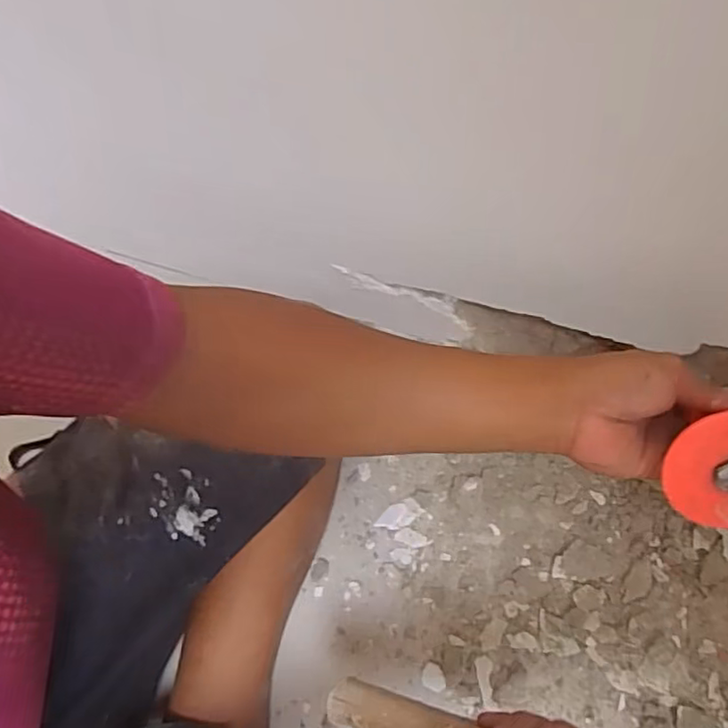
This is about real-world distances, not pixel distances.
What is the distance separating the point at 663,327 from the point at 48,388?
411 millimetres

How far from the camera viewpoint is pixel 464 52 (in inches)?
16.54

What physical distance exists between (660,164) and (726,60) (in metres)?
0.068

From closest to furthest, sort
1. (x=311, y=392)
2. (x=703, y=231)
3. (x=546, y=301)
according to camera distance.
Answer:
(x=311, y=392) < (x=703, y=231) < (x=546, y=301)

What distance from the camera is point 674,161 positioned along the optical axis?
1.338 ft

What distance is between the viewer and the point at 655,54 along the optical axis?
0.367 metres

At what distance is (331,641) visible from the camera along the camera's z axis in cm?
51.4

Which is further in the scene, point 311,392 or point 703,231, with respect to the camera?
point 703,231

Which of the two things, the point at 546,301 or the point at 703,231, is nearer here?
the point at 703,231

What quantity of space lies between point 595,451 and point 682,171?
201 mm

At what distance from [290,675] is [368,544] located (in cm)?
13.1

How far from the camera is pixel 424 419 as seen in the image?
14.54 inches

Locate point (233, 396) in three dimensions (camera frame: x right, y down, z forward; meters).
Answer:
(-0.068, 0.024, 0.368)

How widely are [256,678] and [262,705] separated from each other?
2.1cm

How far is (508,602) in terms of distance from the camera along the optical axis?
496 millimetres

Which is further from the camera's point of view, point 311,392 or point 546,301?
point 546,301

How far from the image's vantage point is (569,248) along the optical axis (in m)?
0.475

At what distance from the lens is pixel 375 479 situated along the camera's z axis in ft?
1.983

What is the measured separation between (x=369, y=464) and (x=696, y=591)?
328 mm

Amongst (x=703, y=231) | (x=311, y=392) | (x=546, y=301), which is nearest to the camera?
(x=311, y=392)

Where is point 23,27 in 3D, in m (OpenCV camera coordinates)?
(-0.923, -0.909, 2.199)

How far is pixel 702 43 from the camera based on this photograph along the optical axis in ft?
1.163

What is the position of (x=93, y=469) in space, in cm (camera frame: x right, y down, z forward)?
(-19.9, 8.9, 51.0)
